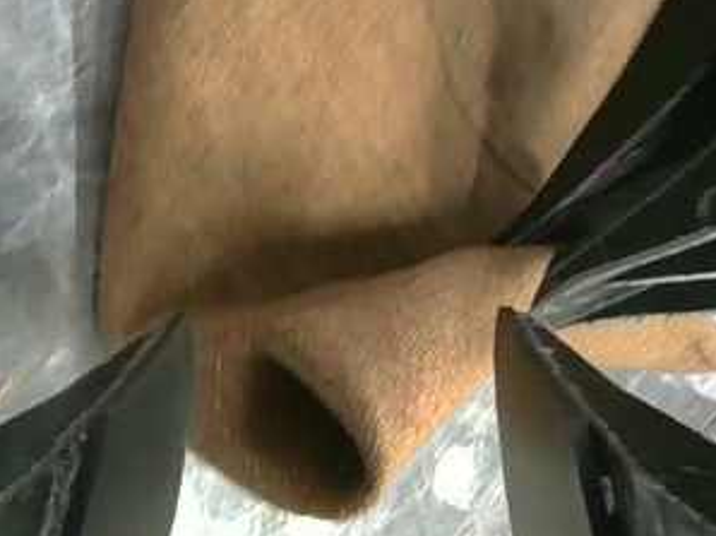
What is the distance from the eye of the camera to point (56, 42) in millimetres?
148

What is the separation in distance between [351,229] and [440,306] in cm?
3.0

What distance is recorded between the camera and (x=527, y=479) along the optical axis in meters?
0.13

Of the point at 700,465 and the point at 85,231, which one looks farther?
the point at 85,231

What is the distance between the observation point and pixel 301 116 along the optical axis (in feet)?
0.63

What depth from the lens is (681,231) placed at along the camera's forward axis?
205mm

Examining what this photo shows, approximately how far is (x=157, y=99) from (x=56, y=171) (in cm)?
2.1

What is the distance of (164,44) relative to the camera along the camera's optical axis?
0.16 meters

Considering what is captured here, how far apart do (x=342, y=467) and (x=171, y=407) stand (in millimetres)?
55

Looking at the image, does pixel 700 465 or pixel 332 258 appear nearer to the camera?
pixel 700 465

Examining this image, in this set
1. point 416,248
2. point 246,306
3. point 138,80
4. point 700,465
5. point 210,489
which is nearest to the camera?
point 700,465

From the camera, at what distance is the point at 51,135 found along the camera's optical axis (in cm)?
15.2

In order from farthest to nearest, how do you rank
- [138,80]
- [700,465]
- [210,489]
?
[210,489] > [138,80] > [700,465]

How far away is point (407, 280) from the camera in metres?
0.20

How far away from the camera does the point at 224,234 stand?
0.18 m

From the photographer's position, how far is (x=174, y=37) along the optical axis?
160 mm

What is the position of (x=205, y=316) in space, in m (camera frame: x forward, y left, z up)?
(0.180, 0.029, -0.009)

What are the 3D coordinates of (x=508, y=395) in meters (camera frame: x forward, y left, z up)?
(0.140, -0.022, -0.019)

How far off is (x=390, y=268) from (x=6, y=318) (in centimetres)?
9.6

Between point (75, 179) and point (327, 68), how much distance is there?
61mm

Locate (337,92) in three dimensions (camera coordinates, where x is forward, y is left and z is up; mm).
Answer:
(198, 4, 37)

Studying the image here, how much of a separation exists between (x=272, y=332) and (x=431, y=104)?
8.1 centimetres

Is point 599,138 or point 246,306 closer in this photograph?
point 246,306
